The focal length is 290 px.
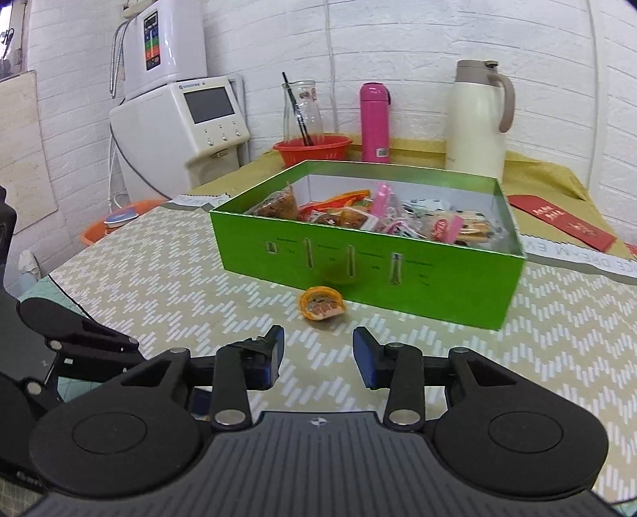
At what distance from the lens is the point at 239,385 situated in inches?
2.74

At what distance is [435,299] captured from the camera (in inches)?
8.43

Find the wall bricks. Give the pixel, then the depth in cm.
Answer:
(418, 40), 52.1 cm

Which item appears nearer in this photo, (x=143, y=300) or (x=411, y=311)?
(x=411, y=311)

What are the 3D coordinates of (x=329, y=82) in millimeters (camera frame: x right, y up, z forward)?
(26, 454, 669)

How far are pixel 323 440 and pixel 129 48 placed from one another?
41.70 inches

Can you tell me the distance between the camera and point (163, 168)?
29.58 inches

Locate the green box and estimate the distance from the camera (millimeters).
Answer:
(370,274), 230 millimeters

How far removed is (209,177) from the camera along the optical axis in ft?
2.591

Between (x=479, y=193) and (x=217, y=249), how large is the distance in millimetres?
346

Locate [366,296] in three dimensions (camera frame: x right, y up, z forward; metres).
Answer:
(0.038, -0.031, 0.243)

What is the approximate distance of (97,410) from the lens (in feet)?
0.151

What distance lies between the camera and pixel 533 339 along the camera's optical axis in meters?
0.188

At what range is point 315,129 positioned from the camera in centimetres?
64.3

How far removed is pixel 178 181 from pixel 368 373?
31.95 inches

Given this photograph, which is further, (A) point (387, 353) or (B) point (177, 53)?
(B) point (177, 53)

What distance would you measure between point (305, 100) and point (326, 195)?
307mm

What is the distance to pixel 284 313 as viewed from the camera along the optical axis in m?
0.247

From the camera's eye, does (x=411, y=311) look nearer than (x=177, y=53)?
Yes
